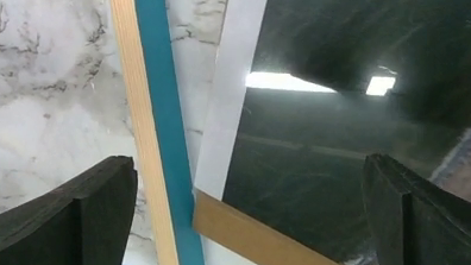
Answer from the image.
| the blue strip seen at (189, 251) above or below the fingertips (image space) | below |
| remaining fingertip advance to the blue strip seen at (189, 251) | 20 millimetres |
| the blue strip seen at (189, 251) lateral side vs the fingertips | left |
